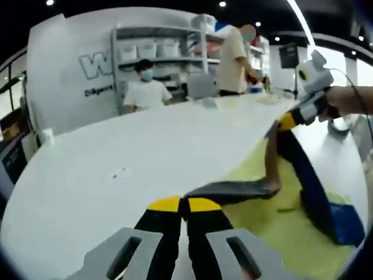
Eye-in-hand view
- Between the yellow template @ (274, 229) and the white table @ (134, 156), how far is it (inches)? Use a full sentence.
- The Euclidean distance from the white table @ (134, 156) to the yellow template @ (274, 229) measures 15.1 in.
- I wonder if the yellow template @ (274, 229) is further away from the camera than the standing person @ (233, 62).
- No.
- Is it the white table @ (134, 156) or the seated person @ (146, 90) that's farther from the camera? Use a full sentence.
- Comparing how far the white table @ (134, 156) and the seated person @ (146, 90) are from the camera, the farther is the seated person.
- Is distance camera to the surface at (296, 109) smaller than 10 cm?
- No.
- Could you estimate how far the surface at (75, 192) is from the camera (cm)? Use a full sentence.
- The distance between the lens and the surface at (75, 192) is 22.7 cm.
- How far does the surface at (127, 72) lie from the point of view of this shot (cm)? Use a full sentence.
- From where the picture was taken, the surface at (127, 72) is about 208.1 cm away.
